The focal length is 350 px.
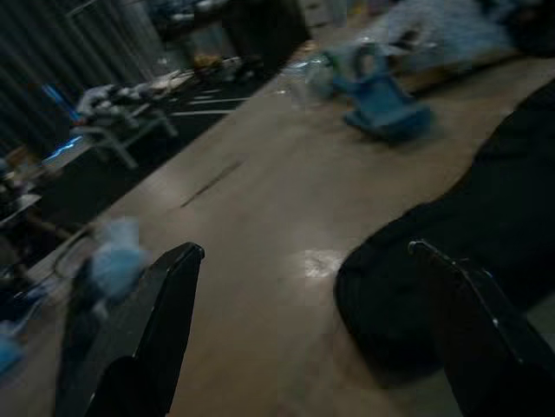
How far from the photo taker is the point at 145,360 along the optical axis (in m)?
0.065

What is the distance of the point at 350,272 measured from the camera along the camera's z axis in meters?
0.238

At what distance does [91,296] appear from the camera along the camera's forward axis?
34.0 cm

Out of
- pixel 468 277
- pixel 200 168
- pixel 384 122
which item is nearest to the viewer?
pixel 468 277

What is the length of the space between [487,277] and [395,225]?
0.595ft

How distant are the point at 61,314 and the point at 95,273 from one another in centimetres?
8.3

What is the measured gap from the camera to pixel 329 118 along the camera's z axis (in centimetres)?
46.1

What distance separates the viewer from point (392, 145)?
35.4cm

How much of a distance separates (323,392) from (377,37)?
1.261ft

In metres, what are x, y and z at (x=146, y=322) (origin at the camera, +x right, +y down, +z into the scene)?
(-0.026, 0.023, 0.070)

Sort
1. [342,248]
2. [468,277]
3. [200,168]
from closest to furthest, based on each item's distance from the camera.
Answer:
1. [468,277]
2. [342,248]
3. [200,168]

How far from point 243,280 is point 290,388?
109mm

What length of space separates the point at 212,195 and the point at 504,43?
368 millimetres

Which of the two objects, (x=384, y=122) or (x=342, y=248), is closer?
(x=342, y=248)

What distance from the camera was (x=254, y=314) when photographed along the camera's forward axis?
10.48 inches

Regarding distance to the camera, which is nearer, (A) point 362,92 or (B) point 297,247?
(B) point 297,247

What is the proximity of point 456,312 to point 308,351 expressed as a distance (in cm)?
15.8

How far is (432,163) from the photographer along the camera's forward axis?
0.307 m

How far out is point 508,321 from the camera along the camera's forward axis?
69 mm

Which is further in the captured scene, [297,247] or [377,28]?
[377,28]

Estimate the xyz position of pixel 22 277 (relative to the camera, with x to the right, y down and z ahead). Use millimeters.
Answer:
(-303, 83, 412)

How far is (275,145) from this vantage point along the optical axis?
1.548 feet

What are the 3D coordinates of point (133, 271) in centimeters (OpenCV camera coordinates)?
(-14.7, 6.5, 35.2)
